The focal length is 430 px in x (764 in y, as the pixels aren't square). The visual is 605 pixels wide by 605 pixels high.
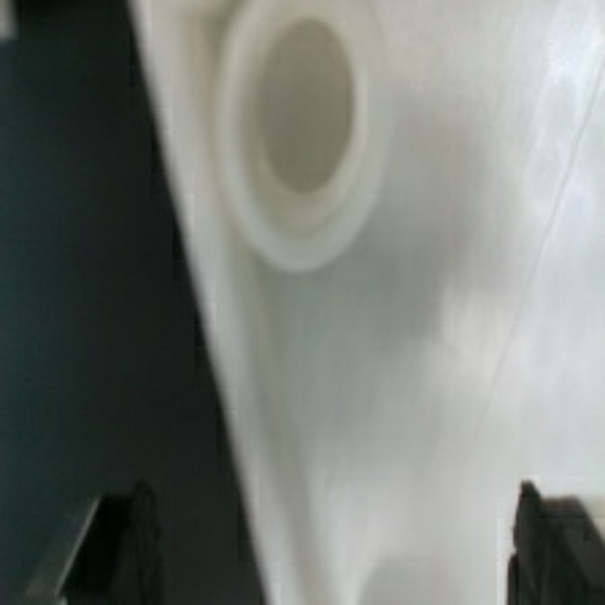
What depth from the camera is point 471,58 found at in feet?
0.345

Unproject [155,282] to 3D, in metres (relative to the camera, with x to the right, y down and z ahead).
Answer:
(-0.040, -0.002, 0.113)

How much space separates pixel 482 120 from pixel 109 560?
0.098 metres

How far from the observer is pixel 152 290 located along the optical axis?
4.48 inches

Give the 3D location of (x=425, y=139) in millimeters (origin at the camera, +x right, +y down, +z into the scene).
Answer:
(30, -23, 108)

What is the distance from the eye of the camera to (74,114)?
4.19 inches

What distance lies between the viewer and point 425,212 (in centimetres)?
11.1

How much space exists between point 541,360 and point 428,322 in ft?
0.107

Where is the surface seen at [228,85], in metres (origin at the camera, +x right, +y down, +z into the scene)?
(-0.019, -0.029, 0.105)

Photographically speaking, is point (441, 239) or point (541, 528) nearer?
point (541, 528)

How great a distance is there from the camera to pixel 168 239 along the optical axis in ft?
0.366

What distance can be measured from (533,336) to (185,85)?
9.9 centimetres

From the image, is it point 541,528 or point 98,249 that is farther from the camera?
point 98,249

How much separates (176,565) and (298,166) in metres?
0.076

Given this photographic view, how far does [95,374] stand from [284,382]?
0.169ft

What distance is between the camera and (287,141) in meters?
0.108

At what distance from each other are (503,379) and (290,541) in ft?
0.218

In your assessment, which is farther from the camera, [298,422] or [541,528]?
[298,422]

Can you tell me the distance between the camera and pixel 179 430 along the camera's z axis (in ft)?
0.396

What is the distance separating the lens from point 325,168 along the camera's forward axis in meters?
0.109

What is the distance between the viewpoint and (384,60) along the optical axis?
105mm
